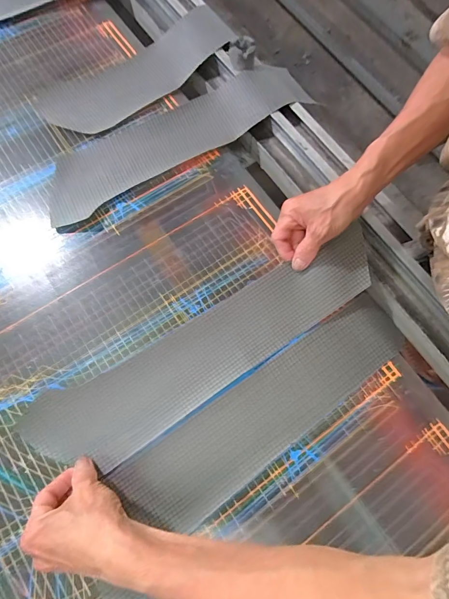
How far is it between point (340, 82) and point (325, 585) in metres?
1.77

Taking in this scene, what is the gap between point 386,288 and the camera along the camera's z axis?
18.07 inches

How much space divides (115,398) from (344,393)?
0.28 meters

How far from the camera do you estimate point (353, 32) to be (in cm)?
154.8

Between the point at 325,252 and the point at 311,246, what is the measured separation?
0.04m

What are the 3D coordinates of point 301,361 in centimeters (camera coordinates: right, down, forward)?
(9.7, 7.8, 42.4)

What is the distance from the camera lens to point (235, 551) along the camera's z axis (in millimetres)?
260

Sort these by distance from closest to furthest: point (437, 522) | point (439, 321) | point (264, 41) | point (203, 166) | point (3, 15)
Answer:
point (437, 522), point (439, 321), point (203, 166), point (3, 15), point (264, 41)

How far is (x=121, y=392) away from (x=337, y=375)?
0.867 ft

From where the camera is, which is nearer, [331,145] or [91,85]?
[331,145]

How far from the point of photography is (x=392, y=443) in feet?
1.31

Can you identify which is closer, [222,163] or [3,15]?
[222,163]

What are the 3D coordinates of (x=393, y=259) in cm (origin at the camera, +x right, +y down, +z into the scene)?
(23.0, -5.5, 45.8)

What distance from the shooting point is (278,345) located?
0.43 m

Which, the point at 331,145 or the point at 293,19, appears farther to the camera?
the point at 293,19

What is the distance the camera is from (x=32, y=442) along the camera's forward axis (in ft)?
1.25

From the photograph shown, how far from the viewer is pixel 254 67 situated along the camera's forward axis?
508 millimetres

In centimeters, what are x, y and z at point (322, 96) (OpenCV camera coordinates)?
(43.0, -88.6, 147.0)

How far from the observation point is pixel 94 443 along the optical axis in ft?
1.26

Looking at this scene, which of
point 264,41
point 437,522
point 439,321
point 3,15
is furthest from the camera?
point 264,41

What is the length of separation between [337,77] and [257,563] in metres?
1.78

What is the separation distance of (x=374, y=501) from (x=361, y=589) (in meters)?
0.19

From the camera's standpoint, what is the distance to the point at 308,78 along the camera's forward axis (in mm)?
1497
